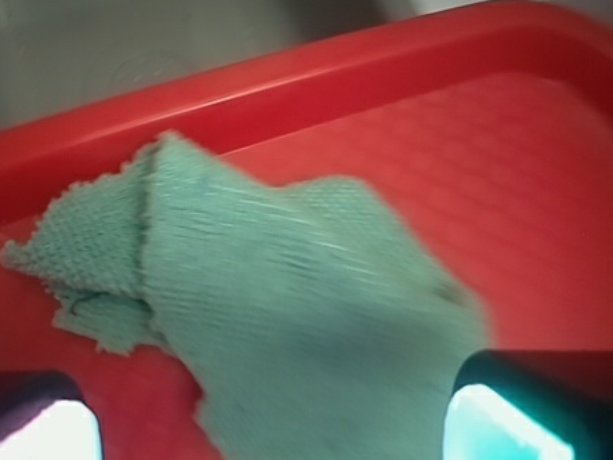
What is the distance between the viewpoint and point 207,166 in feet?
0.35

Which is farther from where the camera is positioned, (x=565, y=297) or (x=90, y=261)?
(x=565, y=297)

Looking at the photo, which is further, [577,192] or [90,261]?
[577,192]

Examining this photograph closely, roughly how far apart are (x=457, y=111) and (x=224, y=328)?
97 millimetres

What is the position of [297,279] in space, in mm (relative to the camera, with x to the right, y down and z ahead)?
(-2, 12, 109)

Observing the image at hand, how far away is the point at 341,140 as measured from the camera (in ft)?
0.44

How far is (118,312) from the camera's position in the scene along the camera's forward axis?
10.6 cm

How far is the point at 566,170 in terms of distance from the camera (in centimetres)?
15.0

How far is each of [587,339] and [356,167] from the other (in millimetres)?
84

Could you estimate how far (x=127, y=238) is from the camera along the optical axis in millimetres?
102

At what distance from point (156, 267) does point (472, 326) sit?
0.08 m

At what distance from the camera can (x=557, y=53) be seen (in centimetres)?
14.9

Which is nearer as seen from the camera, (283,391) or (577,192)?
(283,391)

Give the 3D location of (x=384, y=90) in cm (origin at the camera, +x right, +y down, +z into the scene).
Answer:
(2.3, -4.1, 13.6)

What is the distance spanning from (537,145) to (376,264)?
0.242 feet

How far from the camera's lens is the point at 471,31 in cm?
13.8

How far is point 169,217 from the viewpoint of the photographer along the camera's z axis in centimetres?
10.0

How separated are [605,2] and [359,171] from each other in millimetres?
113

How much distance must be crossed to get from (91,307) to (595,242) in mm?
148

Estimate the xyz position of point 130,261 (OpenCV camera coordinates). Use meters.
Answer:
(-0.040, 0.007, 0.100)

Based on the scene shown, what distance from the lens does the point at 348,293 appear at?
0.11 m
